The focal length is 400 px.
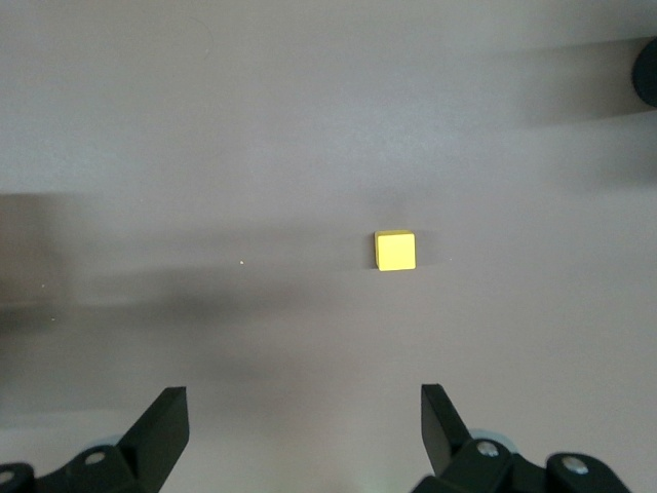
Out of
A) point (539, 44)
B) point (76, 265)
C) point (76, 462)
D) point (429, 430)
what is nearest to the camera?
point (76, 462)

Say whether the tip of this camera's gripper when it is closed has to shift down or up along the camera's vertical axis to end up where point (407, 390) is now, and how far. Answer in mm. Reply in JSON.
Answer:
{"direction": "down", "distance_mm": 167}

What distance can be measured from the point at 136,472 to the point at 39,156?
0.64 meters

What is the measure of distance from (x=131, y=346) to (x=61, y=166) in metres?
0.29

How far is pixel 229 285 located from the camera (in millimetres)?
604

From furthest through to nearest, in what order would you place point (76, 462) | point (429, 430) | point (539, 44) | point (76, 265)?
point (76, 265)
point (539, 44)
point (429, 430)
point (76, 462)

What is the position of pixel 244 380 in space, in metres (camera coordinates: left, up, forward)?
(0.138, -0.211, 0.632)

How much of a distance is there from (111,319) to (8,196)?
23.4 cm

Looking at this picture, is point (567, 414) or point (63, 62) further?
point (567, 414)

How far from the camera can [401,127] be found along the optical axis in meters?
0.56

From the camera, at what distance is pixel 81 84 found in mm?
554

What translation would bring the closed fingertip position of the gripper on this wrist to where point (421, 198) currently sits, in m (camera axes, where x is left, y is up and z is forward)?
(-0.141, 0.131, 0.412)

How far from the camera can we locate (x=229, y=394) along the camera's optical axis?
2.089ft

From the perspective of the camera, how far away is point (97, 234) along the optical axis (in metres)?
0.59

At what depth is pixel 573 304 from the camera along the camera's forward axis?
599mm

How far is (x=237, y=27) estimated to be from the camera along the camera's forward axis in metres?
0.54

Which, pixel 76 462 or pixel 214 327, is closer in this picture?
pixel 76 462

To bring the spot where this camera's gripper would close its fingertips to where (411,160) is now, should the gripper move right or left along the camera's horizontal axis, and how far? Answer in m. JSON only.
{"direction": "right", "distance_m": 0.125}

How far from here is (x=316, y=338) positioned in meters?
0.62

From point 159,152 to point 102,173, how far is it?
9.2 cm

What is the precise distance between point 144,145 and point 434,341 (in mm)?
521

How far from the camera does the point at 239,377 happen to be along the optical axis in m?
0.63

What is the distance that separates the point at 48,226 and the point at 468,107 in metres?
0.64

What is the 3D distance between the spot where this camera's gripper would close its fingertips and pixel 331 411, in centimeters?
51.7

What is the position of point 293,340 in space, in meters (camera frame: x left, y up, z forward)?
(0.059, -0.144, 0.618)

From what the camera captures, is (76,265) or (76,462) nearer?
(76,462)

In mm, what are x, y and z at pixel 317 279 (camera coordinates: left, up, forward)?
(20, -48, 600)
